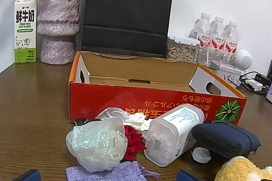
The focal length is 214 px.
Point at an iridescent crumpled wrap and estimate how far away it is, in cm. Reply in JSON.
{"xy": [96, 144], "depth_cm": 21.7}
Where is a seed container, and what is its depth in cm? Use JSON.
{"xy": [182, 49], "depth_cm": 62.5}
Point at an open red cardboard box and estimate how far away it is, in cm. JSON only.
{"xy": [139, 101], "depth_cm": 33.5}
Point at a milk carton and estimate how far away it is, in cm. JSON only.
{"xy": [25, 27], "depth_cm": 59.6}
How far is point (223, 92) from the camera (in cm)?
42.3
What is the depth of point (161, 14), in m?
0.568
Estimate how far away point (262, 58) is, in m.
0.733
